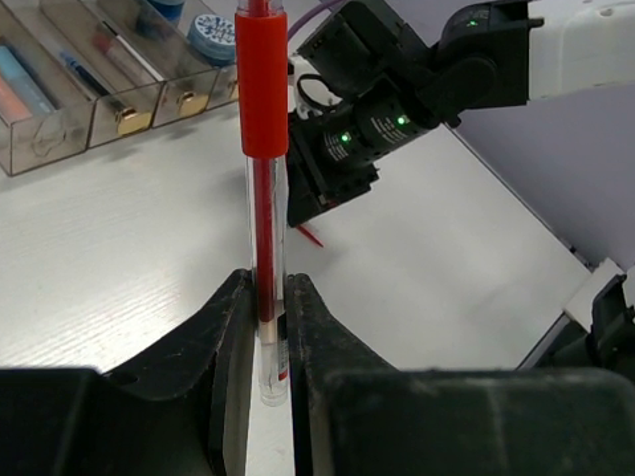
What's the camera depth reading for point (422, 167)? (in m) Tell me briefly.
0.743 m.
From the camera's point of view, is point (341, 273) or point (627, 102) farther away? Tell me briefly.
Point (627, 102) sits farther back.
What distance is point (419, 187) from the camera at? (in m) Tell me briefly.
Roughly 0.712 m from the viewpoint.
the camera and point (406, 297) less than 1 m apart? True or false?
True
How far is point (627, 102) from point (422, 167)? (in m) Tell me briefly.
About 0.294 m.
